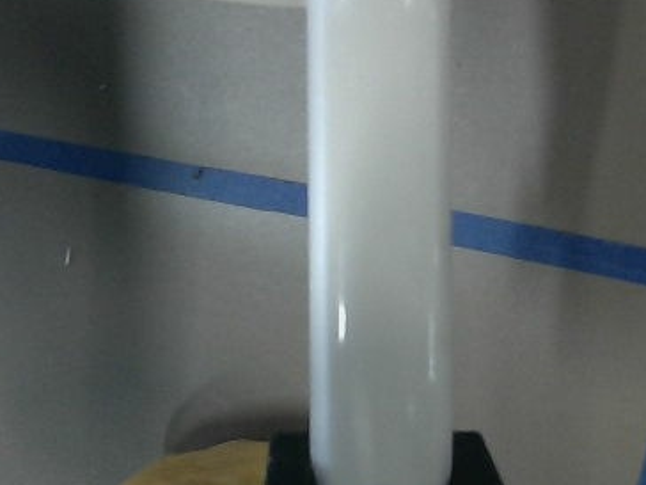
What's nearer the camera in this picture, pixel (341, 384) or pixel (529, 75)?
Pixel (341, 384).
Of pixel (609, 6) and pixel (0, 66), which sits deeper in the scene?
Pixel (0, 66).
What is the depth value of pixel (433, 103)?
5.1 inches.
